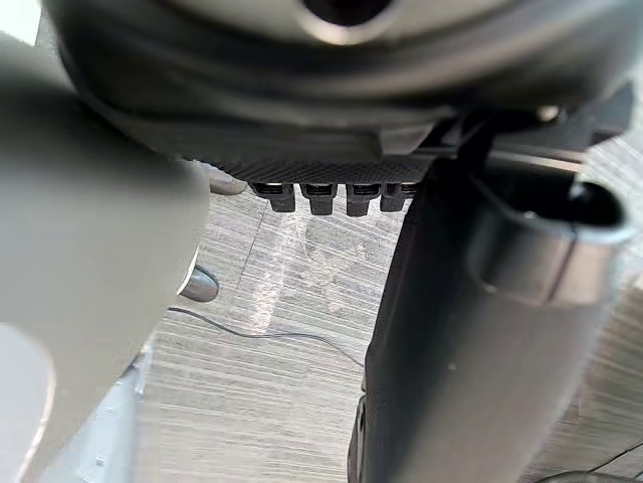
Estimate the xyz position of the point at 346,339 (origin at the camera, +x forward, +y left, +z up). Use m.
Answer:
(0.783, -0.022, -0.213)

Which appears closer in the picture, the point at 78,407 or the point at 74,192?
the point at 74,192

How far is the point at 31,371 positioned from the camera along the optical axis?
6.7cm

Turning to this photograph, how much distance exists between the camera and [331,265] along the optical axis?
70.4cm

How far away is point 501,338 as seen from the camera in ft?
0.15

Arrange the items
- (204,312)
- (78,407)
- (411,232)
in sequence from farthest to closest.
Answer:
(204,312) > (78,407) > (411,232)

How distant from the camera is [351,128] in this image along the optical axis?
49 mm

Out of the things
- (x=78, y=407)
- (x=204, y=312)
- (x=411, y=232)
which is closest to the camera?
(x=411, y=232)

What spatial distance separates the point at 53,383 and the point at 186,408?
2.660ft

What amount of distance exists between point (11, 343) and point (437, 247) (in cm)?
8.8

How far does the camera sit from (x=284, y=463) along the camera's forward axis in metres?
0.88

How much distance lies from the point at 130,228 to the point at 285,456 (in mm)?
985

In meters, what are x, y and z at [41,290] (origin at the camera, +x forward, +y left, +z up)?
(0.065, 0.065, -0.007)

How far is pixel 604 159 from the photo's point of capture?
76.4cm

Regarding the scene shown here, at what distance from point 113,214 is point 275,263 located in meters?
0.60

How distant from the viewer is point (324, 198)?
127 millimetres

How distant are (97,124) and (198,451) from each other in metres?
0.96

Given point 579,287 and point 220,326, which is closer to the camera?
point 579,287

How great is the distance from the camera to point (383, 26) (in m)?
0.04

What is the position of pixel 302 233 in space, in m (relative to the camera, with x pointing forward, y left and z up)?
(0.664, 0.077, 0.054)

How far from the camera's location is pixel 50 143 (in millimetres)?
62

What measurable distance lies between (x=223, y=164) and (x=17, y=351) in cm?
6.0

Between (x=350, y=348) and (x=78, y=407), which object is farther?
(x=350, y=348)
